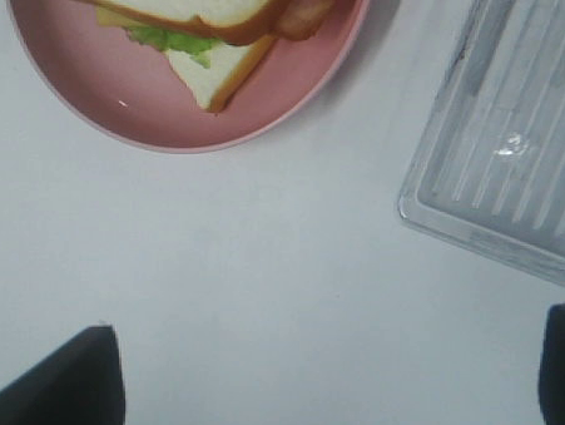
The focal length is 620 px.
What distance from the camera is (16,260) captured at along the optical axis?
15.94 inches

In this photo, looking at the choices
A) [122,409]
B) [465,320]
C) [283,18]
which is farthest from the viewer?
[465,320]

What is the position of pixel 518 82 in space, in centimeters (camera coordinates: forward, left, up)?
(31.6, -12.1, 6.7)

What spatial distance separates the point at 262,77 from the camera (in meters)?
0.346

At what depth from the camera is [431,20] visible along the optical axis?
12.76 inches

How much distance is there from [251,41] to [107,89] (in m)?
0.097

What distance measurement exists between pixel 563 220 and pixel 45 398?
289 millimetres

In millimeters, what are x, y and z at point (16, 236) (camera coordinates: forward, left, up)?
(403, 164, -15)

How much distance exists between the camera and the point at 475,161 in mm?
327

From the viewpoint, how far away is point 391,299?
347 mm

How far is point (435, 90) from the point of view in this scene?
0.328 meters

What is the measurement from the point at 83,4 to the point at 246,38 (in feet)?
0.376

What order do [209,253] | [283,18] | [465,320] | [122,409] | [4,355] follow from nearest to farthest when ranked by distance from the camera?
[122,409]
[283,18]
[465,320]
[209,253]
[4,355]

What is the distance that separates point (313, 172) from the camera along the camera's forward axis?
350 millimetres

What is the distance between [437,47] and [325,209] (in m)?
0.107

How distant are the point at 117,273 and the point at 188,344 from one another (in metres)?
0.061

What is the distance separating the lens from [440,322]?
0.341 m

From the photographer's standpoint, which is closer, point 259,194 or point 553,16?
point 553,16

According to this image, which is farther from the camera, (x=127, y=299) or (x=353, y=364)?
(x=127, y=299)

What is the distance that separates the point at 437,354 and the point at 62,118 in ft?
0.850

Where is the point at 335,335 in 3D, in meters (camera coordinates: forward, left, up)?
(0.357, -0.030, -0.070)

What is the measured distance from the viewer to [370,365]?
354 mm

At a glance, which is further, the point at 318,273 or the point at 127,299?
the point at 127,299
